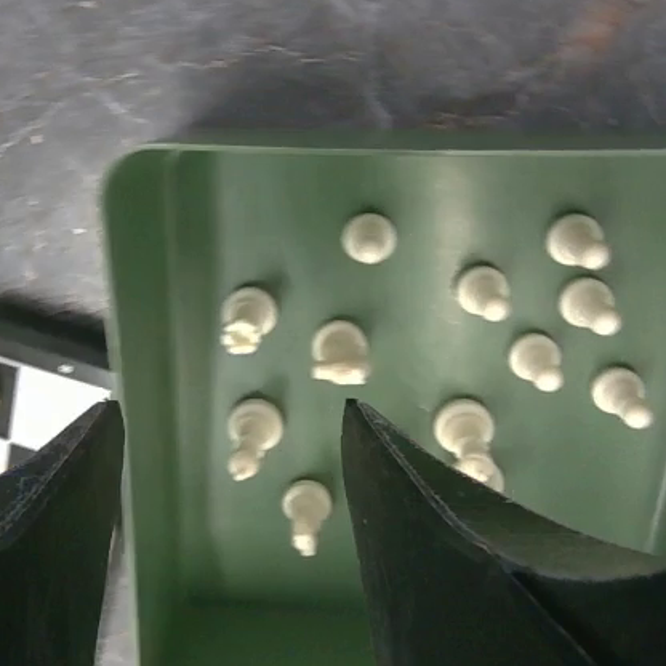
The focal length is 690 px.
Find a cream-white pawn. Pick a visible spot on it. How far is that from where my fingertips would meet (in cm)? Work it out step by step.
Where the fingertips would meet: pixel (230, 419), depth ≈ 14.9 cm
Cream-white pawn: pixel (618, 385), depth ≈ 22.3 cm
Ahead = object depth - fingertip depth = 22.3 - 14.9 = 7.4 cm
Right of the fingertips ≈ 12.5 cm
Down from the fingertips ≈ -0.2 cm
Distance = √(ahead² + right² + down²) = √(7.4² + 12.5² + (-0.2)²) = 14.5 cm
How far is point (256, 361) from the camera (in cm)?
24.4
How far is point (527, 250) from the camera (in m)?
0.218
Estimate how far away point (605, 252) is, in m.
0.195
